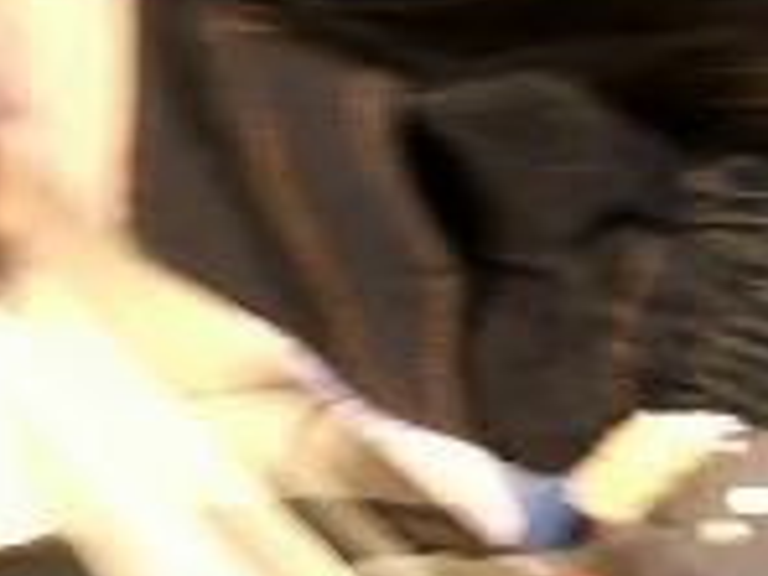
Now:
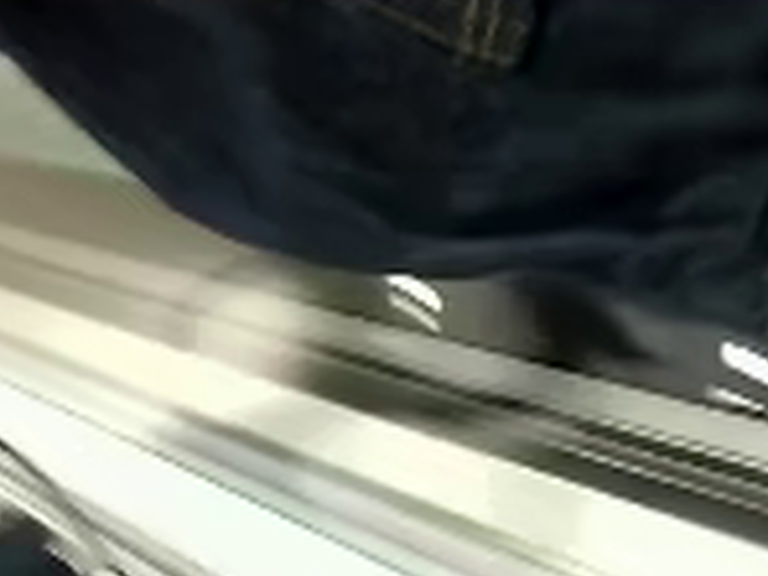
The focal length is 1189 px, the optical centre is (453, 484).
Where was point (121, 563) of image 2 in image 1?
out of view
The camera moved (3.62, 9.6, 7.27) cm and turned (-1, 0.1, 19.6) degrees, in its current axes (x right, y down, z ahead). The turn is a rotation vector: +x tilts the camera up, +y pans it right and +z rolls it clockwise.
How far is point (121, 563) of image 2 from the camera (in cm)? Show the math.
Match in image 1: out of view, so can't triangulate
Estimated depth ≈ 50.6 cm
